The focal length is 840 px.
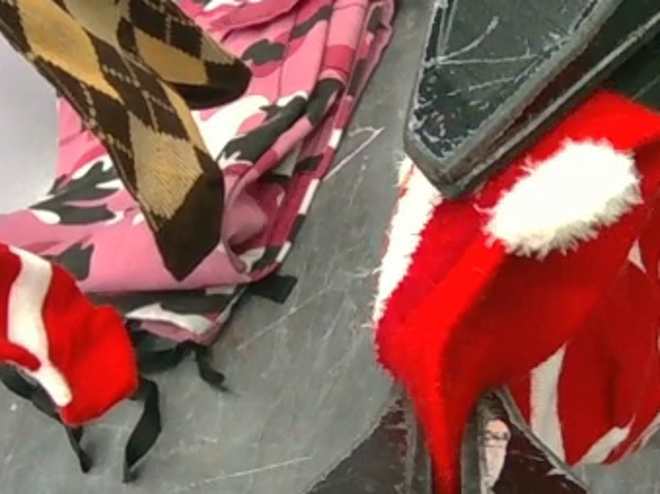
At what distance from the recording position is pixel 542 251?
111 mm

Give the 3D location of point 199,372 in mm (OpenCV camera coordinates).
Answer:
(-63, 63, 436)

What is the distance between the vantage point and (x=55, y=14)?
326 mm

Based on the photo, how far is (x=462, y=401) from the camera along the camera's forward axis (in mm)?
113

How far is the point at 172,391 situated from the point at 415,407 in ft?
1.154

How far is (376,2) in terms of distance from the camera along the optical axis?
512mm

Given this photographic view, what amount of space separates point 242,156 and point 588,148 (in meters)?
0.344

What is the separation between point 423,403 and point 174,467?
32.3 centimetres

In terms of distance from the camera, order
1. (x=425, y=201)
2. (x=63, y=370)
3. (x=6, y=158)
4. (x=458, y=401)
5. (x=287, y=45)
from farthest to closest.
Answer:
(x=6, y=158)
(x=287, y=45)
(x=63, y=370)
(x=425, y=201)
(x=458, y=401)

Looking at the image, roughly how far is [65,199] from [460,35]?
0.485 metres

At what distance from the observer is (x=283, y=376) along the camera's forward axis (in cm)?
40.1

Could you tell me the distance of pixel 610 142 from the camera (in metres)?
0.113

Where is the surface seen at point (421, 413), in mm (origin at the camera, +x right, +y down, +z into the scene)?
(12, 22, 111)

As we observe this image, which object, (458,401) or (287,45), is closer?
(458,401)

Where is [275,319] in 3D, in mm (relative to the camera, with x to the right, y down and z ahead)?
(-26, 37, 430)

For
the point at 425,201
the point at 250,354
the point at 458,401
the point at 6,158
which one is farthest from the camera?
the point at 6,158

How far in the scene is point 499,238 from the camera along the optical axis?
0.366ft

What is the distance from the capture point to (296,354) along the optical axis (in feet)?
1.329

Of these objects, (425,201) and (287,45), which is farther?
(287,45)

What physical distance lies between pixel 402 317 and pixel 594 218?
3.2cm

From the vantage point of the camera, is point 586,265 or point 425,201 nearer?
point 586,265

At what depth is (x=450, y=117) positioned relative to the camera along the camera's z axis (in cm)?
12.6

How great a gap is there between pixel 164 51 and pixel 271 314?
0.444 ft
